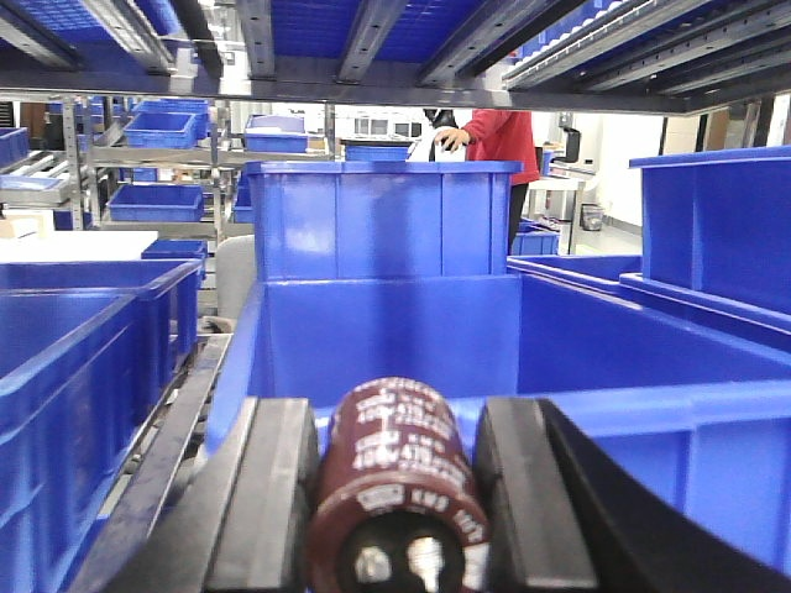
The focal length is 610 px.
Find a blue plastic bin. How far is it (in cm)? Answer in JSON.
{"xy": [330, 219], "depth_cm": 73.3}
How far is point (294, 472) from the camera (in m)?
0.092
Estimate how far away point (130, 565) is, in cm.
7.2
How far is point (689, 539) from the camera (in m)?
0.072
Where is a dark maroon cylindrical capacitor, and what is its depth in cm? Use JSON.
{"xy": [399, 524], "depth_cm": 9.4}
